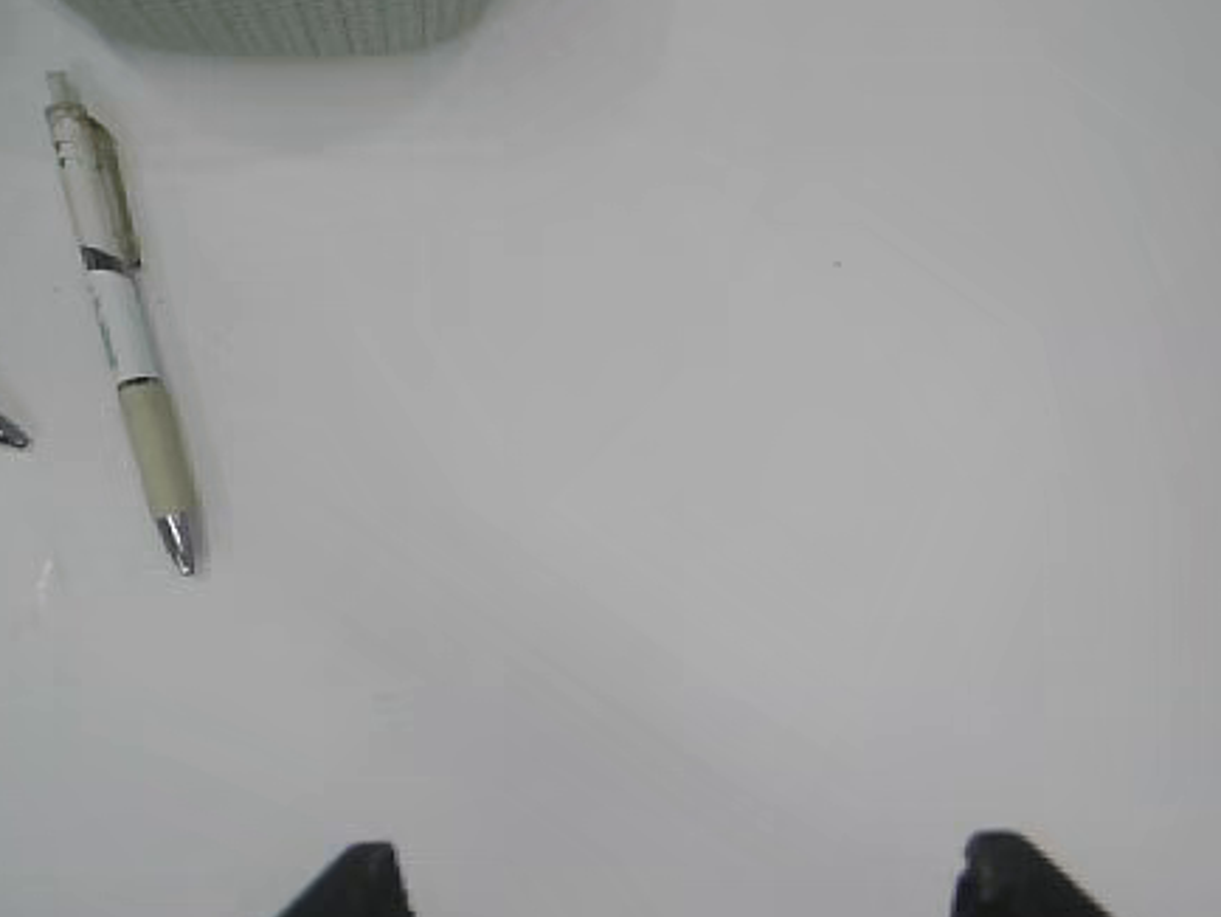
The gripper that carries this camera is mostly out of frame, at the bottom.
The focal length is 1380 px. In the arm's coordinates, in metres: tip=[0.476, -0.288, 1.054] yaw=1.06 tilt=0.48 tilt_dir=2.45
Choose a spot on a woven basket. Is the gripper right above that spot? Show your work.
Woven basket: pixel (218, 9)
Where the gripper would land: (571, 722)
Error right in the picture ≈ -0.094 m
Error up in the picture ≈ 0.192 m
Picture right, in the arm's axes = (cos(yaw), sin(yaw)) = (cos(1.06), sin(1.06)) = (0.489, 0.872)
Picture up, in the arm's axes = (-sin(yaw), cos(yaw)) = (-0.872, 0.489)
Move = error right × picture right + error up × picture up = -0.094 × (0.489, 0.872) + 0.192 × (-0.872, 0.489) = (-0.213, 0.012) m
New position = tip + move = (0.476, -0.288) + (-0.213, 0.012) = (0.263, -0.276) m
Length of the move = √((-0.213)² + 0.012²) = 0.213 m
Lined up (within 0.02 m)? 0.213 ≥ 0.02, so no
